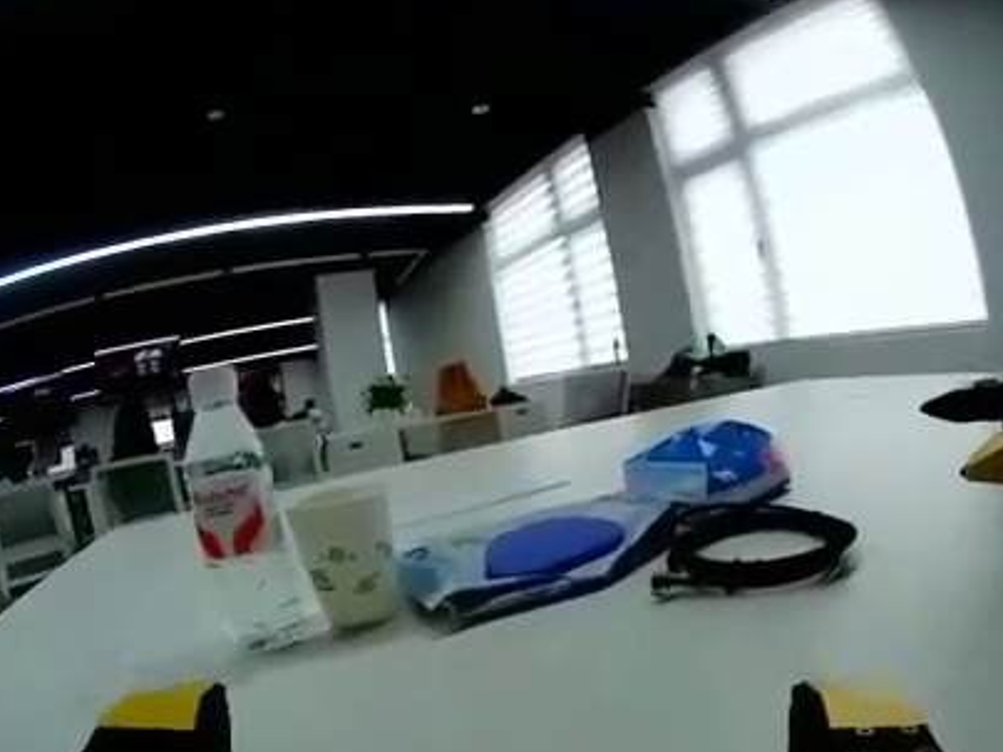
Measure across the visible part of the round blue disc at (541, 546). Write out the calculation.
Actual size ≈ 9.8 cm
Opposite edges: (488, 550), (622, 541)
Apparent size = √((622 − 488)² + (550 − 541)²) = 134 px
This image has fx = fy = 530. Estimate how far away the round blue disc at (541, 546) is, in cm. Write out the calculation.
Distance from the camera = focal length × actual size ÷ apparent size = 530 × 9.8 ÷ 134 = 38.8 cm
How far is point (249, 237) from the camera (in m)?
4.064
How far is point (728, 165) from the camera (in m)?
2.508
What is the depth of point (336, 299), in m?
5.030
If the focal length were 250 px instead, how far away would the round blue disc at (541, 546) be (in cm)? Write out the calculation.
Distance from the camera = focal length × actual size ÷ apparent size = 250 × 9.8 ÷ 134 = 18.3 cm
